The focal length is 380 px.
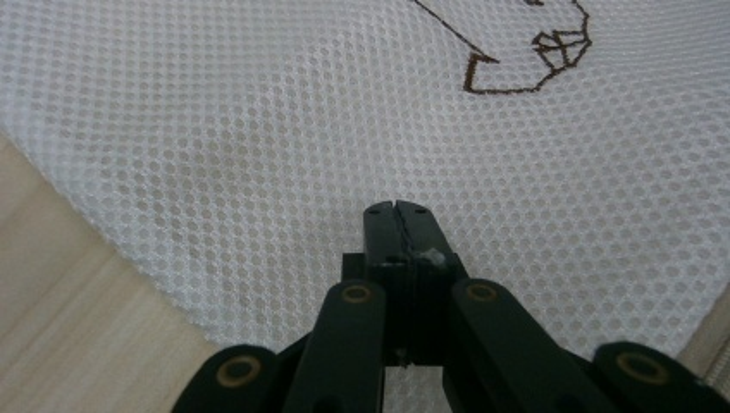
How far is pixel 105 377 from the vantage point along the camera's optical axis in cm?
11.0

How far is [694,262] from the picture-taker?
0.12 m

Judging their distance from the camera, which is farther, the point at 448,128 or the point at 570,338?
the point at 448,128

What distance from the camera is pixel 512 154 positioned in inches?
5.67

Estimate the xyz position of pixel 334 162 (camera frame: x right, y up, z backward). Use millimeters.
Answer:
(-11, 16, -140)

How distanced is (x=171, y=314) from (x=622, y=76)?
0.19m

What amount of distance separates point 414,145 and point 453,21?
0.189ft

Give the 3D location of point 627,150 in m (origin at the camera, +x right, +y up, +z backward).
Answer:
(0.099, 0.021, -0.140)

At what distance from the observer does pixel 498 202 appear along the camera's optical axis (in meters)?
0.14

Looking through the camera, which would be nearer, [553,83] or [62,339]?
[62,339]

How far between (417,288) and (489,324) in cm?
1.9

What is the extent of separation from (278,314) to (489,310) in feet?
0.25

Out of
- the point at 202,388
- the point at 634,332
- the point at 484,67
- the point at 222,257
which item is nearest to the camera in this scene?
the point at 202,388

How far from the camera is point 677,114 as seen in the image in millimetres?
140

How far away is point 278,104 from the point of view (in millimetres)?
138

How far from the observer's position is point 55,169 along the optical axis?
0.402ft

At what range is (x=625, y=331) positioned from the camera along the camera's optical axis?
100mm

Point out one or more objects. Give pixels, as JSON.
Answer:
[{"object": "mesh", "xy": [259, 129]}]
